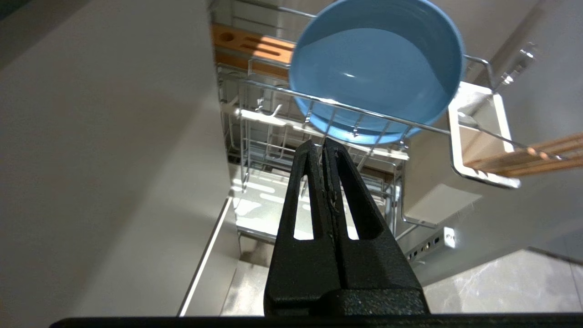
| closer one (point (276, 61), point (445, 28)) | point (445, 28) |
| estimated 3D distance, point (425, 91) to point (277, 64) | 0.193 m |
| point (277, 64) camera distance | 0.395 m |
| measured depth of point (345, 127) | 0.424 m |
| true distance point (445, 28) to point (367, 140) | 0.166 m |
